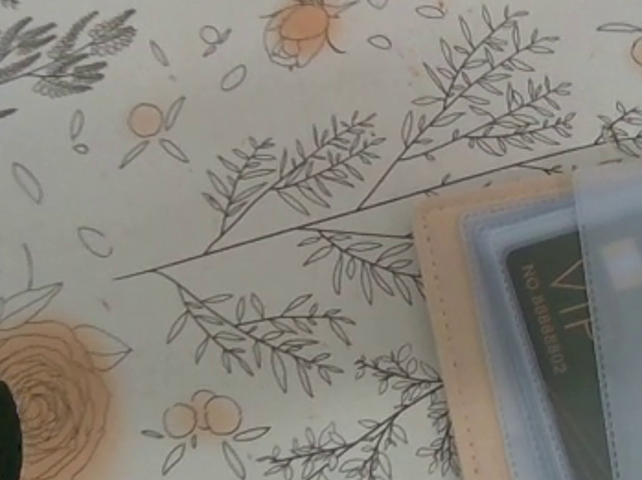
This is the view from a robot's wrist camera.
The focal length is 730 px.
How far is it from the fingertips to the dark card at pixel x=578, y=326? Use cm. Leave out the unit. 8.8
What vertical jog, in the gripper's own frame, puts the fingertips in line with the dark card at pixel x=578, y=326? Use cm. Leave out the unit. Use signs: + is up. -3.8
